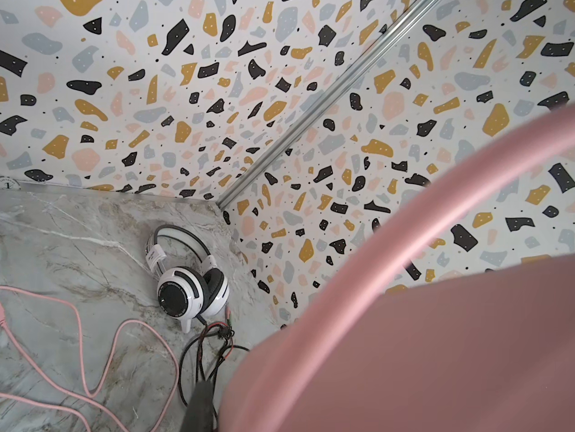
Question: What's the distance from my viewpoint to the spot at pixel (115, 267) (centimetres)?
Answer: 53.4cm.

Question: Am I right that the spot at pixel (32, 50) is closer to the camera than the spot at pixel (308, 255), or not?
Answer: Yep.

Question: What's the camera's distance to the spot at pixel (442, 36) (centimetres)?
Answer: 79.5cm.

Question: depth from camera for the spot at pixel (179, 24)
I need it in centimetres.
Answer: 46.6cm.

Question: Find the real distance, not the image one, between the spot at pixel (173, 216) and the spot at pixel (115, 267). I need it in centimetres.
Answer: 24.1cm.

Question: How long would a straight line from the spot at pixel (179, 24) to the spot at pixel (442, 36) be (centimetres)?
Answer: 61.4cm.

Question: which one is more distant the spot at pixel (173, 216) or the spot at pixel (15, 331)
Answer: The spot at pixel (173, 216).

